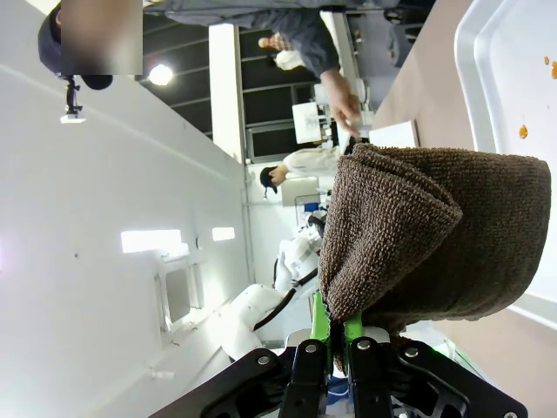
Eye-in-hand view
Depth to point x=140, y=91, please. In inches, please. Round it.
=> 109 in.
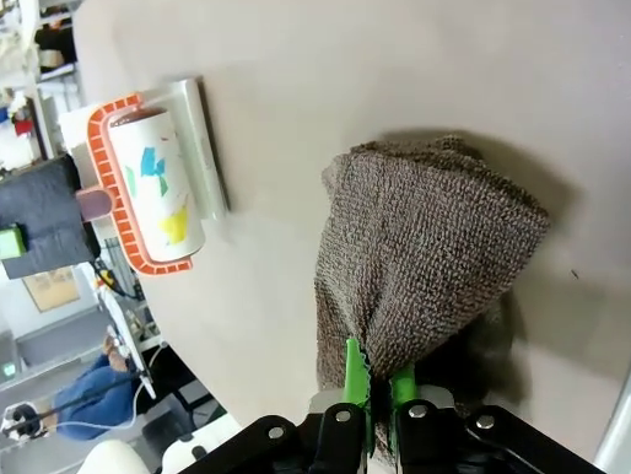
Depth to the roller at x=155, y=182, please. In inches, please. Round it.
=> 11 in.
